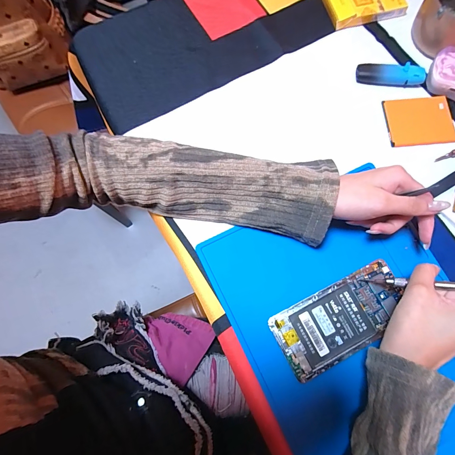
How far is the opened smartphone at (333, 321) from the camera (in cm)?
28.4
